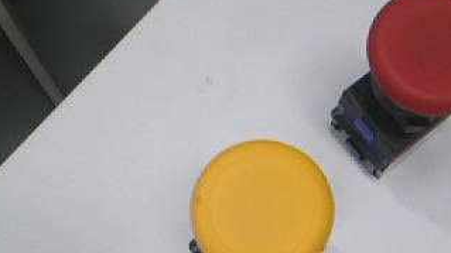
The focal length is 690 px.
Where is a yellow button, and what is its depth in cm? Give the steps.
Pixel: (262, 199)
Endpoints: (191, 211), (334, 211)
Apparent size = 334 - 191 = 143 px
Real size ≈ 3.8 cm
Distance from the camera = focal length * real size / apparent size = 690 * 3.8 / 143 = 18.3 cm
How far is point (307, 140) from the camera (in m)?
0.27
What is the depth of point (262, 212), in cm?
18.2
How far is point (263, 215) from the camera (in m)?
0.18
